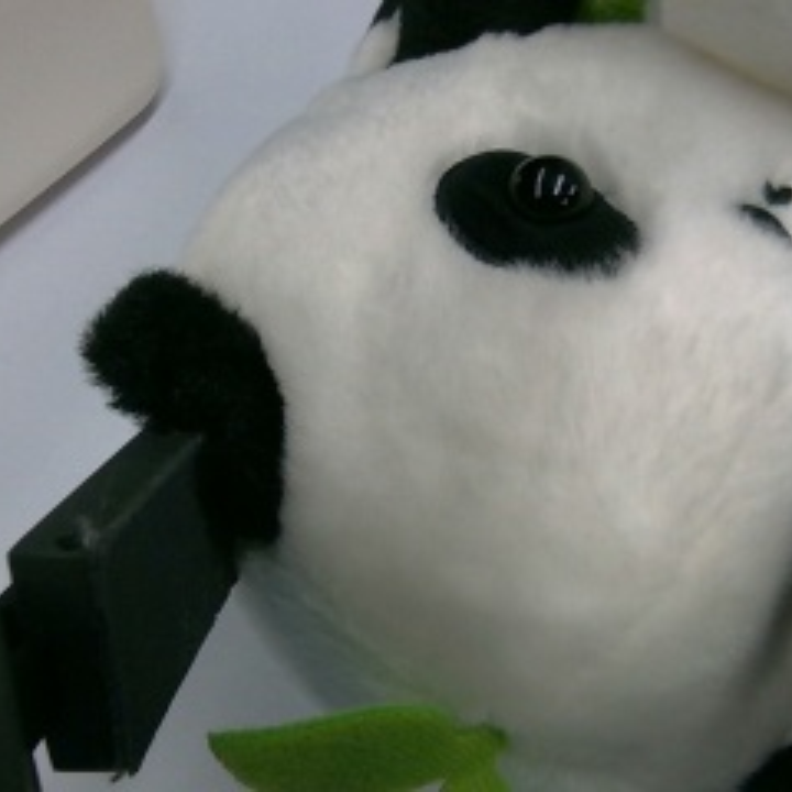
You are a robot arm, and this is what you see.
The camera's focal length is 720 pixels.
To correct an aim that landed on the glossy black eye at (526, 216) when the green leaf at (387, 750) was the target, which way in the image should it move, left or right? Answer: left
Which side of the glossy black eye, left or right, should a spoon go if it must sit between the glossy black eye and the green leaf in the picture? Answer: left
